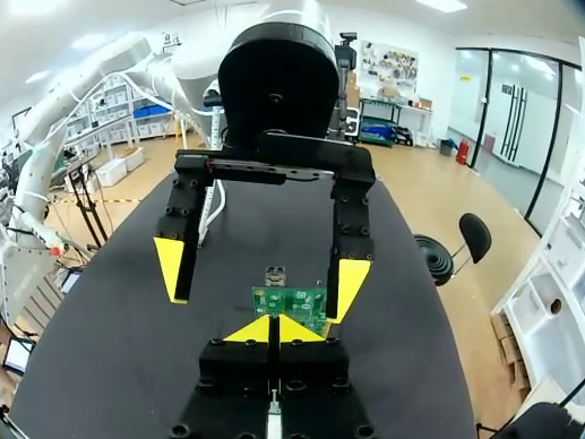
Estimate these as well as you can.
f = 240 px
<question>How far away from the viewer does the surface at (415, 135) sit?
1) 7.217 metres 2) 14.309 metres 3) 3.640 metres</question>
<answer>3</answer>
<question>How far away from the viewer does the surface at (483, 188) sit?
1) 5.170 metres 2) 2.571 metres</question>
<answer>2</answer>
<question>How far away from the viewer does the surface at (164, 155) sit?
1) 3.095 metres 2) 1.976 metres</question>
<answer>1</answer>
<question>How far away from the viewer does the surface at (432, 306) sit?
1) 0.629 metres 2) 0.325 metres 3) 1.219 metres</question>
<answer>2</answer>
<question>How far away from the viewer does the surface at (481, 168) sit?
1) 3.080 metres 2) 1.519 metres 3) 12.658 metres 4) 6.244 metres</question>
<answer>1</answer>
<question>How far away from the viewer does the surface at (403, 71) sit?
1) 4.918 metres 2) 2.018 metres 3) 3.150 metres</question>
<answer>3</answer>
